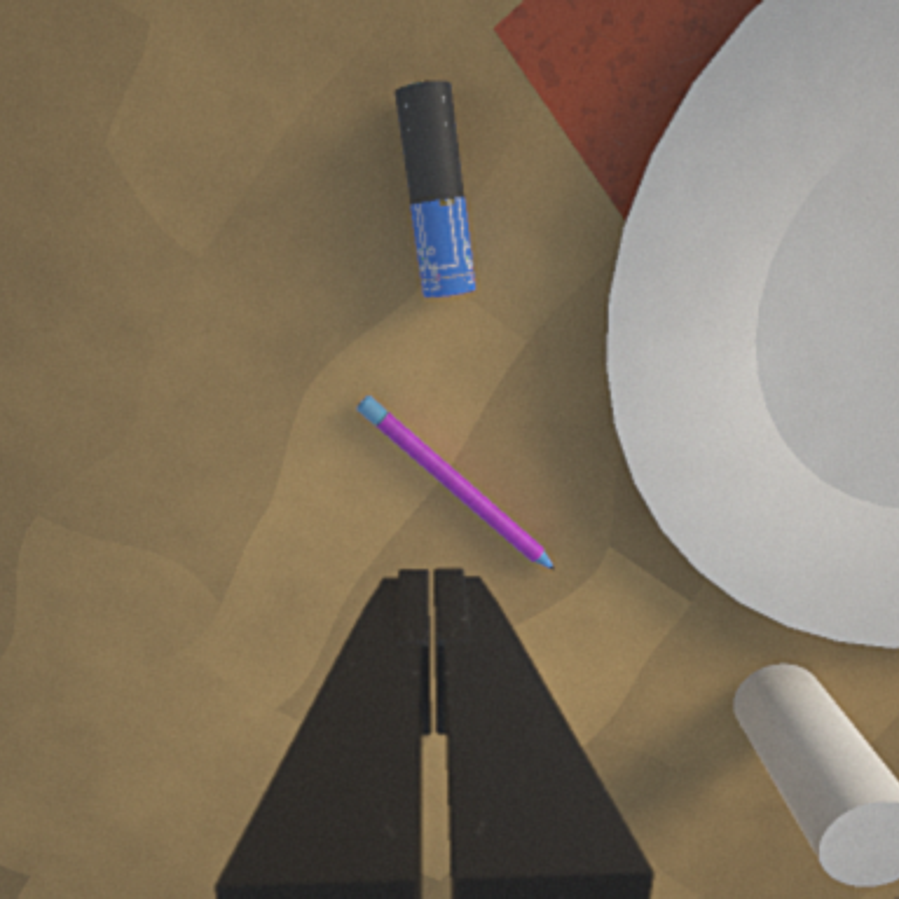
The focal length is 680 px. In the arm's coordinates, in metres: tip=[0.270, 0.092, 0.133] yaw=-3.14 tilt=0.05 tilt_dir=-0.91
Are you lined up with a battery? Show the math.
Battery: at (436, 186)
Spot straight below the gripper: (440, 417)
Error right in the image ≈ 0.000 m
Error up in the image ≈ 0.082 m
Image right, in the arm's axes = (cos(yaw), sin(yaw)) = (cos(-3.14), sin(-3.14)) = (-1.000, -0.002)
Image up, in the arm's axes = (-sin(yaw), cos(yaw)) = (0.002, -1.000)
Move = error right · image right + error up · image up = 0.000 · (-1.000, -0.002) + 0.082 · (0.002, -1.000) = (0.000, -0.082) m
New position = tip + move = (0.270, 0.092) + (0.000, -0.082) = (0.270, 0.010) m
Distance to move = √(0.000² + (-0.082)²) = 0.082 m
Lined up (within 0.02 m)? 0.082 ≥ 0.02, so no
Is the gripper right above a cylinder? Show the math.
Cylinder: at (832, 778)
Spot straight below the gripper: (440, 417)
Error right in the image ≈ 0.138 m
Error up in the image ≈ -0.115 m
Image right, in the arm's axes = (cos(yaw), sin(yaw)) = (cos(-3.14), sin(-3.14)) = (-1.000, -0.002)
Image up, in the arm's axes = (-sin(yaw), cos(yaw)) = (0.002, -1.000)
Move = error right · image right + error up · image up = 0.138 · (-1.000, -0.002) + (-0.115) · (0.002, -1.000) = (-0.138, 0.115) m
New position = tip + move = (0.270, 0.092) + (-0.138, 0.115) = (0.132, 0.207) m
Distance to move = √((-0.138)² + 0.115²) = 0.180 m
Lined up (within 0.02 m)? 0.180 ≥ 0.02, so no
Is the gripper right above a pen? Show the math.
Pen: at (453, 481)
Spot straight below the gripper: (440, 417)
Error right in the image ≈ 0.005 m
Error up in the image ≈ -0.023 m
Image right, in the arm's axes = (cos(yaw), sin(yaw)) = (cos(-3.14), sin(-3.14)) = (-1.000, -0.002)
Image up, in the arm's axes = (-sin(yaw), cos(yaw)) = (0.002, -1.000)
Move = error right · image right + error up · image up = 0.005 · (-1.000, -0.002) + (-0.023) · (0.002, -1.000) = (-0.005, 0.023) m
New position = tip + move = (0.270, 0.092) + (-0.005, 0.023) = (0.265, 0.115) m
Distance to move = √((-0.005)² + 0.023²) = 0.024 m
Lined up (within 0.02 m)? 0.024 ≥ 0.02, so no
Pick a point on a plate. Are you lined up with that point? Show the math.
Plate: at (851, 319)
Spot straight below the gripper: (440, 417)
Error right in the image ≈ 0.148 m
Error up in the image ≈ 0.037 m
Image right, in the arm's axes = (cos(yaw), sin(yaw)) = (cos(-3.14), sin(-3.14)) = (-1.000, -0.002)
Image up, in the arm's axes = (-sin(yaw), cos(yaw)) = (0.002, -1.000)
Move = error right · image right + error up · image up = 0.148 · (-1.000, -0.002) + 0.037 · (0.002, -1.000) = (-0.148, -0.037) m
New position = tip + move = (0.270, 0.092) + (-0.148, -0.037) = (0.122, 0.055) m
Distance to move = √((-0.148)² + (-0.037)²) = 0.153 m
Lined up (within 0.02 m)? 0.153 ≥ 0.02, so no
